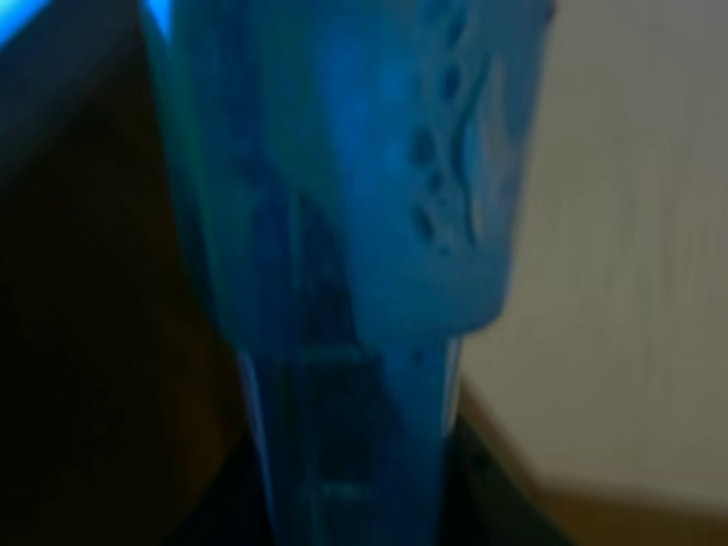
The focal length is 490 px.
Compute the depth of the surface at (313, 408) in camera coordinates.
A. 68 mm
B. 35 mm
A

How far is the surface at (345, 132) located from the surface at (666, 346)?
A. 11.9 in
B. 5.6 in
A

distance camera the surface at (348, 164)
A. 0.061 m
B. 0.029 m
A

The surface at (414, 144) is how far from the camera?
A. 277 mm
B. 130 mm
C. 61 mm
C

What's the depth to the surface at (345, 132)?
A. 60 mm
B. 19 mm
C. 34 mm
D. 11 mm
A

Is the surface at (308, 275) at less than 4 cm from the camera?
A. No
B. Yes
A

